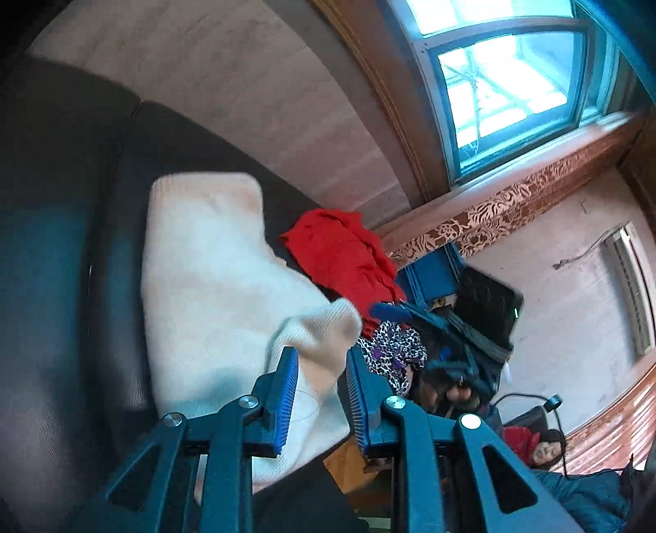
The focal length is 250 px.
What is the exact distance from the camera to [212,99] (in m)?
0.38

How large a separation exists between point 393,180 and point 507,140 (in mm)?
712

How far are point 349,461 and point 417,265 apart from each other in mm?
1173

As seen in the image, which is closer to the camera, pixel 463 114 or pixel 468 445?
pixel 468 445

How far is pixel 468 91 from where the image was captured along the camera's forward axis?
619 millimetres

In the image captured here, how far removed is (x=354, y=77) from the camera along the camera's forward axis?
42.1cm

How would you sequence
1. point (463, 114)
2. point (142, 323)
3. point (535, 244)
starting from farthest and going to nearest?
point (535, 244)
point (463, 114)
point (142, 323)

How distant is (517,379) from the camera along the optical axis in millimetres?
1075

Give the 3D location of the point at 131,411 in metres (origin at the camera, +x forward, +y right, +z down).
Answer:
(0.136, -0.154, 0.104)

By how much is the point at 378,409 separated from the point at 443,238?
100.6 centimetres

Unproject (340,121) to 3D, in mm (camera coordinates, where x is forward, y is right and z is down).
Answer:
(538, 41, -404)

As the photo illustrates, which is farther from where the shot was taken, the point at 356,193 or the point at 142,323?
the point at 356,193

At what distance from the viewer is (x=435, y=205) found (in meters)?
0.89

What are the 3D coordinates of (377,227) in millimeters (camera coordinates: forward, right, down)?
(1092, 239, -244)

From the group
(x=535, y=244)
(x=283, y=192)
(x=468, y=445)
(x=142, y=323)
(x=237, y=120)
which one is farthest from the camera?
(x=535, y=244)

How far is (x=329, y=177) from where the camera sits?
72.4 centimetres

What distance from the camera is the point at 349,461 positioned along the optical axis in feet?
3.94

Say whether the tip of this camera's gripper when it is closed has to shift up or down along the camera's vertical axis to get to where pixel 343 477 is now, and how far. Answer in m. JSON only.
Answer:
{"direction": "down", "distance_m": 1.068}

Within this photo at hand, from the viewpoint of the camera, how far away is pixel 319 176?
0.71 m

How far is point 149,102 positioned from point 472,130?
1178 mm

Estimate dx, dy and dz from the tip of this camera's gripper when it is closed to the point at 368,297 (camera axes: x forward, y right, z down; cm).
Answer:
(38.8, 9.3, -0.1)

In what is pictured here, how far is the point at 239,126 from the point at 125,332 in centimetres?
49.8

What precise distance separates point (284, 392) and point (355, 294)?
41.6cm

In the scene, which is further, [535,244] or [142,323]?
[535,244]

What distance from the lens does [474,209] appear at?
2.827ft

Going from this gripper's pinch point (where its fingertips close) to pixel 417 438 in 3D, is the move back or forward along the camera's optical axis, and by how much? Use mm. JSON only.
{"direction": "back", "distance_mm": 71}

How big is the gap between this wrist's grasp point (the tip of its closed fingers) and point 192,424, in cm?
7.9
